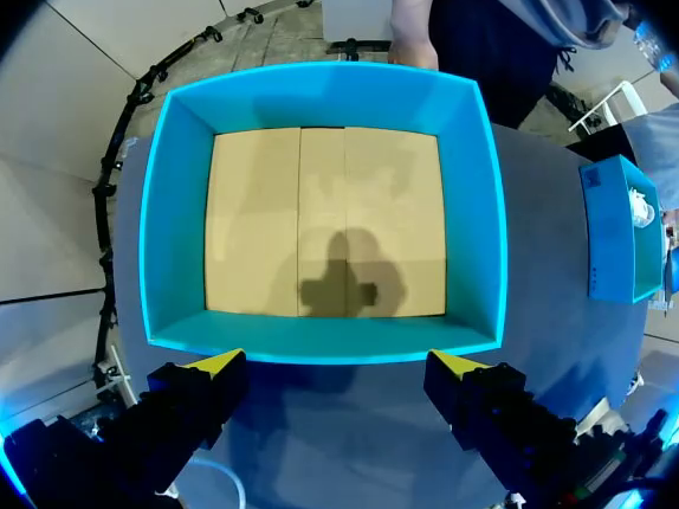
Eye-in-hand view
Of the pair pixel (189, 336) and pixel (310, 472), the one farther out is pixel (310, 472).
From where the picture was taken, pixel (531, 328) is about 34.5 cm away.
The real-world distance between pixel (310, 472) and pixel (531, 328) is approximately 49.4 cm.
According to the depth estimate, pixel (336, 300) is 33.9 cm from the camera.
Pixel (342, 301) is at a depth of 33.9 cm.
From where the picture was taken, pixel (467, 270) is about 27.9 cm away.
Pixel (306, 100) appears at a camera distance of 27.2 cm.
